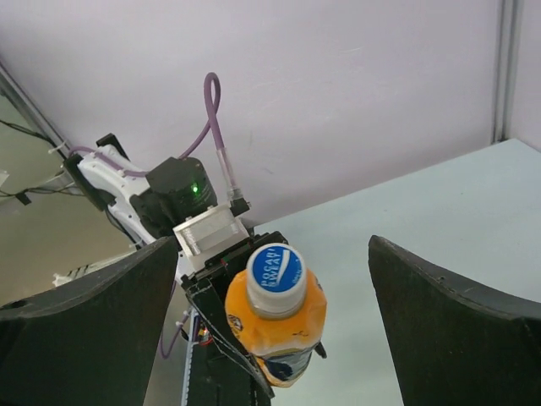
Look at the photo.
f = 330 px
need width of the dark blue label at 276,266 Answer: About 2.5 centimetres.
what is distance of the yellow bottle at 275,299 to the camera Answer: About 16.8 centimetres.
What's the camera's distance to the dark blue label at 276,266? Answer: About 17.1 centimetres.
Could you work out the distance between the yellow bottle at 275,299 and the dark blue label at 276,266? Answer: About 1.7 centimetres.
